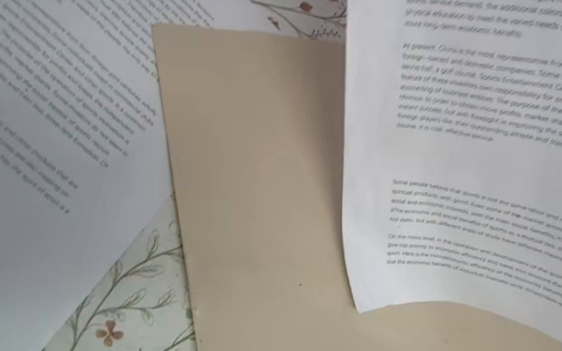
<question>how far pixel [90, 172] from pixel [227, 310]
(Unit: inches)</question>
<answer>4.1 inches</answer>
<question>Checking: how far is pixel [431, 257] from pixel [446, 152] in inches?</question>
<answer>2.8 inches</answer>
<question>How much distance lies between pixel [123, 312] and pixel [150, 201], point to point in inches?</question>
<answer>2.4 inches</answer>
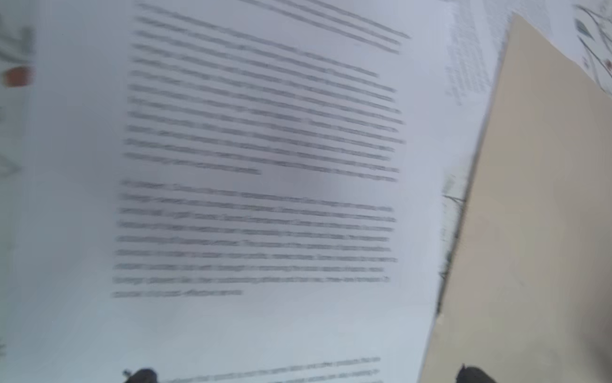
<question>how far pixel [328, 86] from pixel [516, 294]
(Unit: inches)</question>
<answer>7.5 inches</answer>
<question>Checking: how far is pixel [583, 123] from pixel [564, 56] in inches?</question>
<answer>2.1 inches</answer>
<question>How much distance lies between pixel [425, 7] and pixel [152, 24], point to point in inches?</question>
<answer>6.3 inches</answer>
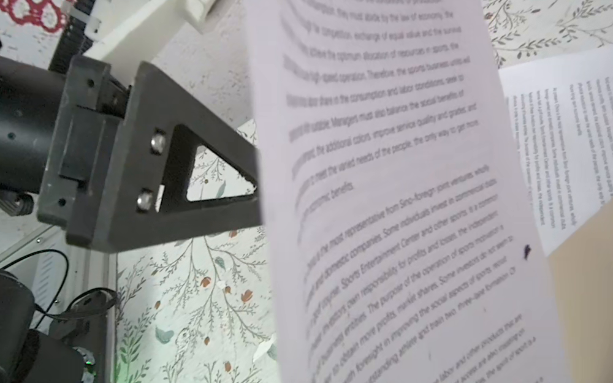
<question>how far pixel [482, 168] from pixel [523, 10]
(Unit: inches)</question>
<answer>15.9 inches</answer>
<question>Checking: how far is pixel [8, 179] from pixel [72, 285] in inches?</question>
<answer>14.4 inches</answer>
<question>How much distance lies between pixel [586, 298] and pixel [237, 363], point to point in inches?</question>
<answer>10.1 inches</answer>
